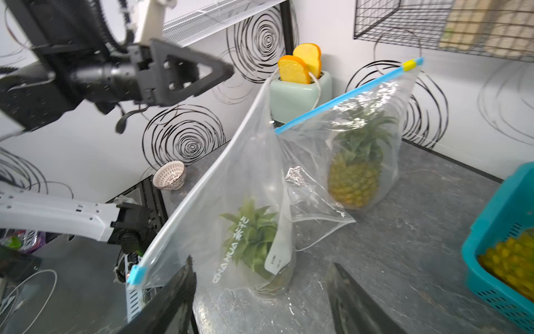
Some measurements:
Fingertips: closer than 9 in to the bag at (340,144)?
no
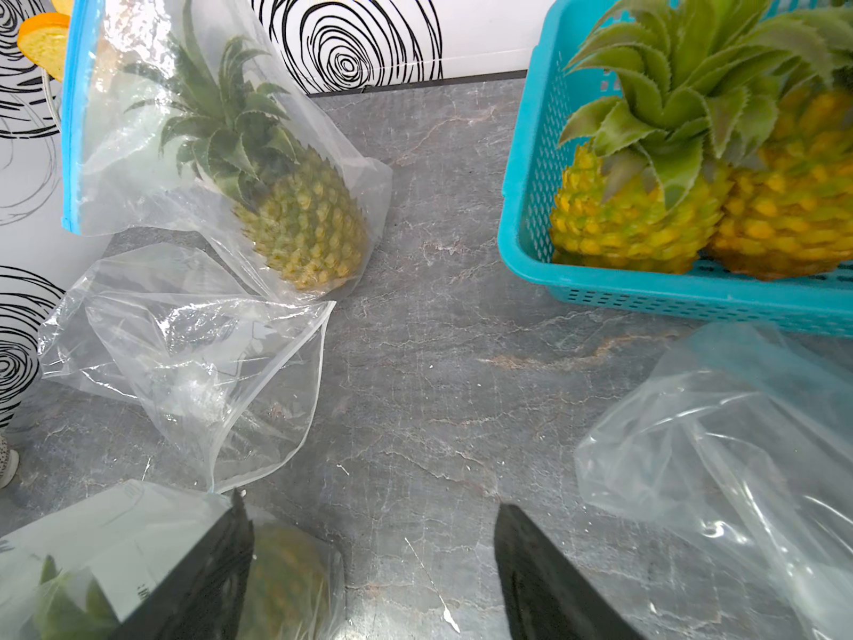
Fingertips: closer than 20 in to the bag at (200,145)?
yes
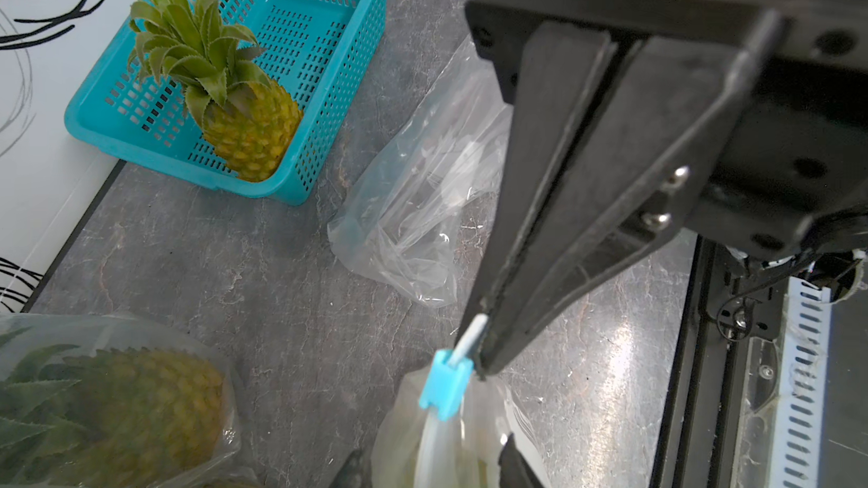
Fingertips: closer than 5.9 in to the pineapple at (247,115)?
no
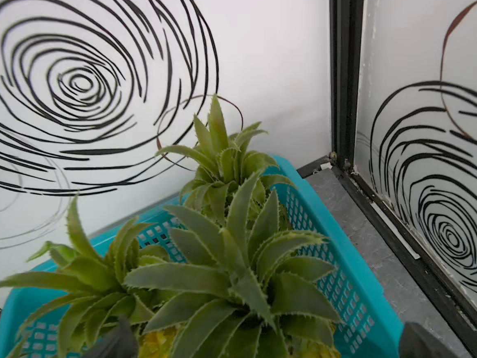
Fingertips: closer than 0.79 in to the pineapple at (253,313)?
no
